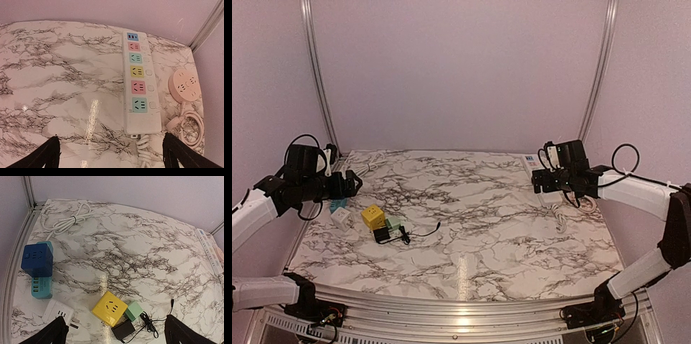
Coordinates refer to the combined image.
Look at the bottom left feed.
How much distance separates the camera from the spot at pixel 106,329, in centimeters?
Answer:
It's about 26.5 cm away.
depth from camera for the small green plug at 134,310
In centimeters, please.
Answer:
Maybe 27.9 cm.
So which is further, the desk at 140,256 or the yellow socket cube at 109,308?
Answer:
the desk
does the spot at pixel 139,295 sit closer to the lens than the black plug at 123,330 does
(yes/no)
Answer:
no
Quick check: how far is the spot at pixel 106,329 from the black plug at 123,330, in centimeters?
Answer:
roughly 4.4 cm
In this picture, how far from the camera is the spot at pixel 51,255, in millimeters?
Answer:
Its depth is about 262 mm.
